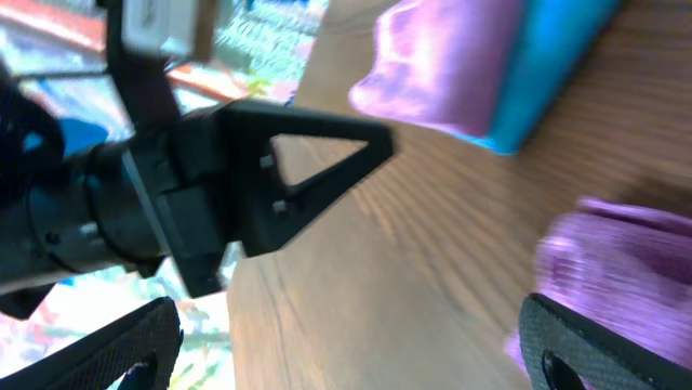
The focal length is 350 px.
1. Moving left or right — which one takes the gripper away from the purple cloth near <613, 258>?
Left
2. Are the fingers to the right of the blue cloth near <566, 22>? Reply YES or NO.
NO
3. Down or up in the picture: which way must the purple cloth near <613, 258> go to end up at the blue cloth near <566, 22>?
Up
